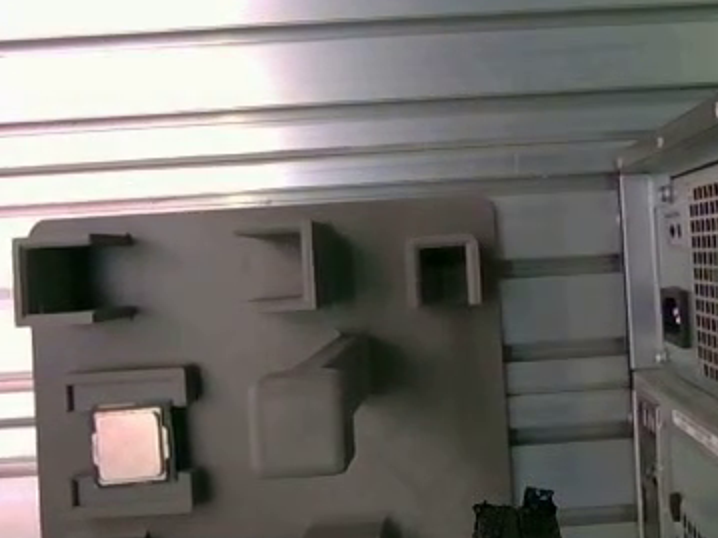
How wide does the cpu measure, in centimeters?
3.4 cm
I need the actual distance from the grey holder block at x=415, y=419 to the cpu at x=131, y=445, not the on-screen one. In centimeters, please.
12.8 cm
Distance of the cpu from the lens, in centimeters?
35.3 cm
